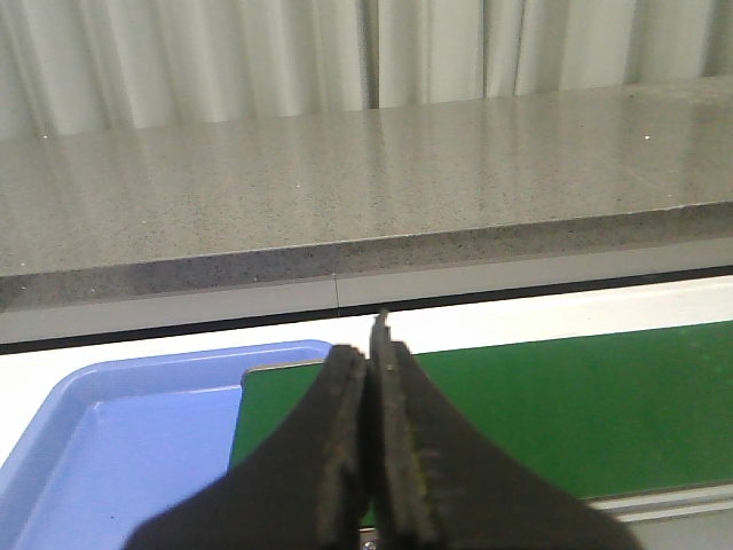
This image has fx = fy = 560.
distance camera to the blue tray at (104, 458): 47cm
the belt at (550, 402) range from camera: 39cm
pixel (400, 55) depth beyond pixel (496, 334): 56cm
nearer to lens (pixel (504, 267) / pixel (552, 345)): pixel (552, 345)
